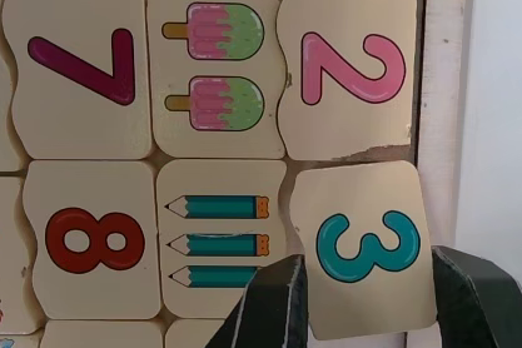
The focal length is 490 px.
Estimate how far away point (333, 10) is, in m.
0.096
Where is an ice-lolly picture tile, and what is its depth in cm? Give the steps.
Pixel: (74, 29)
Endpoints: (18, 71), (147, 64)
Apparent span = sqrt((147 - 18)**2 + (71 - 64)**2) = 129 px
Real span ~ 2.6 cm
Depth = focal length * real span / apparent span = 490 * 2.6 / 129 = 9.9 cm
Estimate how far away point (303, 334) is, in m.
0.086
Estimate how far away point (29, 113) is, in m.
0.099
